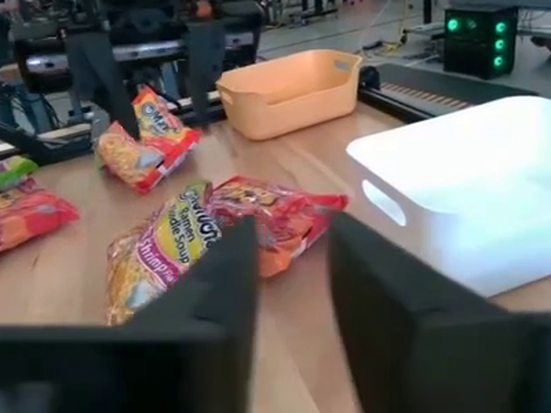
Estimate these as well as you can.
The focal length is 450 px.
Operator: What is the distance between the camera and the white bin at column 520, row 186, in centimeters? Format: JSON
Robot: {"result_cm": 41}
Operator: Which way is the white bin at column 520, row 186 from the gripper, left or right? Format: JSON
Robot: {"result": "right"}
